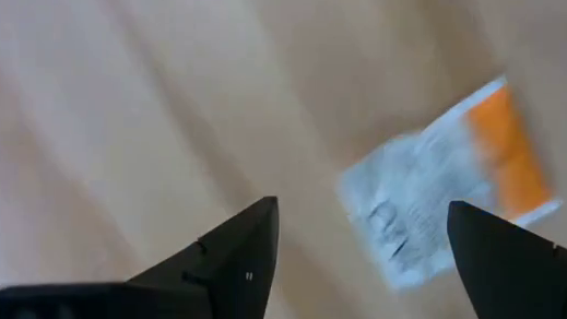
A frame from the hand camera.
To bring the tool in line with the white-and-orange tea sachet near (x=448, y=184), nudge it right.
